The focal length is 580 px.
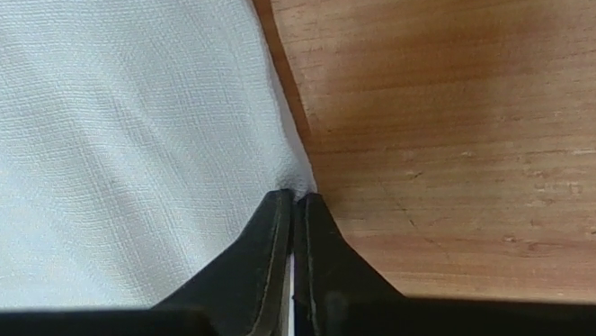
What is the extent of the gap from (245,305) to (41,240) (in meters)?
0.134

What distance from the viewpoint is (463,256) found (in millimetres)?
149

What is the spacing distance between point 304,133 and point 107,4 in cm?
5.5

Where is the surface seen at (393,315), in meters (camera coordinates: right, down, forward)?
(0.006, 0.009, 0.034)

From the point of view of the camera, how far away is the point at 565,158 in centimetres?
12.6

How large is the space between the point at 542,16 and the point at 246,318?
3.21 inches

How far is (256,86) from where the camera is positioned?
0.439ft

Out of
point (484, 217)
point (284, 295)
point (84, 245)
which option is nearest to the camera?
point (284, 295)

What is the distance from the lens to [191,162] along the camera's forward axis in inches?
5.98

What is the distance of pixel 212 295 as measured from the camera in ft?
0.269

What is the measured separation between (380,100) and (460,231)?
0.132ft

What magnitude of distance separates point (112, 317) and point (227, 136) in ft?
0.365

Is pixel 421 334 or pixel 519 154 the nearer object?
pixel 421 334

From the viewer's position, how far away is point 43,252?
0.626 ft

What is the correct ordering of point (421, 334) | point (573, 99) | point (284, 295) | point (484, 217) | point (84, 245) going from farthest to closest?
point (84, 245) → point (484, 217) → point (573, 99) → point (284, 295) → point (421, 334)

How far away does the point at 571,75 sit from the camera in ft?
0.379

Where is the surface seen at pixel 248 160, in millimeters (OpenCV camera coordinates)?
(-13, -2, 147)

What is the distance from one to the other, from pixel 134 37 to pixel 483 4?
0.079m

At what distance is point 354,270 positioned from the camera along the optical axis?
92mm

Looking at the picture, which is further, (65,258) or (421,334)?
(65,258)

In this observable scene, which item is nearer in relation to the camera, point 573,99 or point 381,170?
point 573,99

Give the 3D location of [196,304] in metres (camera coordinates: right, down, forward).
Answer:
(-0.014, 0.018, 0.079)

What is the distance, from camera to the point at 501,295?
0.153 meters
